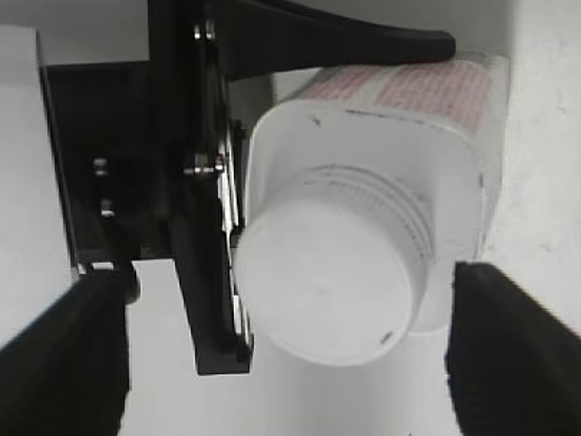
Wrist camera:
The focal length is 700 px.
**Question:** Which one is more distant from the lens: pixel column 524, row 154 or pixel column 169, row 190?
[A] pixel column 169, row 190 [B] pixel column 524, row 154
**Answer:** B

**Question:** How far does the camera sit from pixel column 406, row 202?
[A] 15 cm [B] 9 cm
**Answer:** A

**Question:** Guess how far pixel column 50, row 154 is from the lens.
[A] 14 cm [B] 8 cm [C] 24 cm [D] 41 cm
**Answer:** A

**Question:** How far off is pixel column 531, row 380 from whoever took this picture?
[A] 5 cm [B] 9 cm
**Answer:** B

**Question:** I want the one farther from the camera, pixel column 296, row 379 or pixel column 178, row 96.
[A] pixel column 178, row 96 [B] pixel column 296, row 379
**Answer:** B

**Question:** Distance, pixel column 169, row 190 to pixel column 531, row 380?
[A] 6 cm [B] 26 cm [C] 13 cm
**Answer:** C

